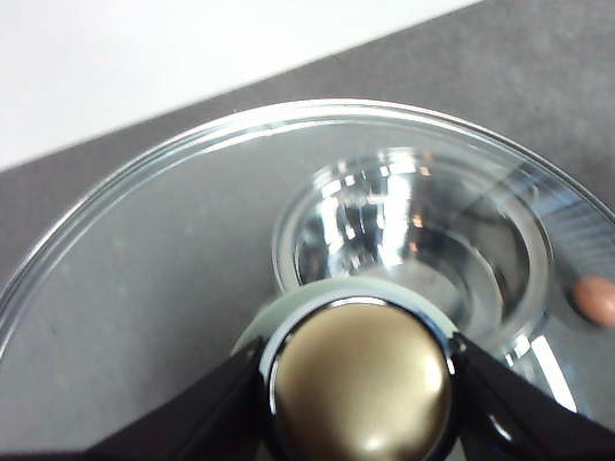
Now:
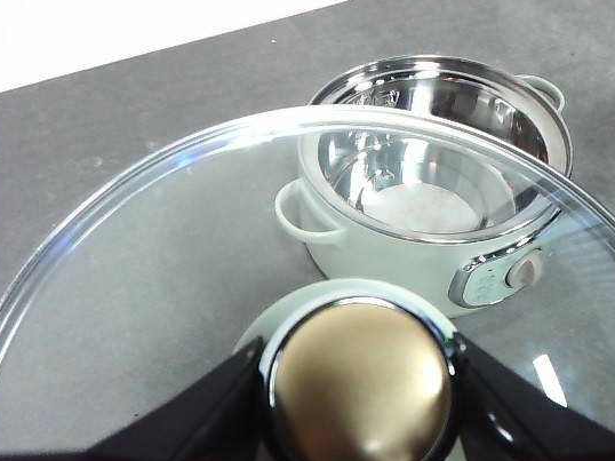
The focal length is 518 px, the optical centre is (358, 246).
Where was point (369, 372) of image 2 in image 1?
moved
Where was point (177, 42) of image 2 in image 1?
[137, 121]
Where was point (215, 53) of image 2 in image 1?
[178, 130]
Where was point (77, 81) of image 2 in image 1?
[33, 172]
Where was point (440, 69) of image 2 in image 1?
[416, 164]
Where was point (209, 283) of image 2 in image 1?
hidden
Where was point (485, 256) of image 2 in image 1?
hidden
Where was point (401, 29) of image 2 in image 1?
[367, 91]
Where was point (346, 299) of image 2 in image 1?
moved
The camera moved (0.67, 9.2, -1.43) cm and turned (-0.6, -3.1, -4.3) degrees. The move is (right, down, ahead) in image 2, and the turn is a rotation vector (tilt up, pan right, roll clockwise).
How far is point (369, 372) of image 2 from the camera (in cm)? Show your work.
Same point in image 1: it moved, so can't triangulate
Depth by eye ≈ 10.5 cm
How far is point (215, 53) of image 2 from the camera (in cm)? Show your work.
Same point in image 1: (178, 130)
Lens distortion: small
Without the rotation = (178, 130) rotated by (0.6, 3.1, 4.3) degrees = (218, 114)
Parallax in y = 114 − 53 = 61 px
Pixels from centre = 114 − 246 = -132 px
Depth = (focal length × move down − pixels from centre × move ahead) / parallax = (518 × 9.2 − (-132) × (-1.43)) / 61 = (4765.6 − 188.76) / 61 = 4576.84 / 61 = 75.0 cm
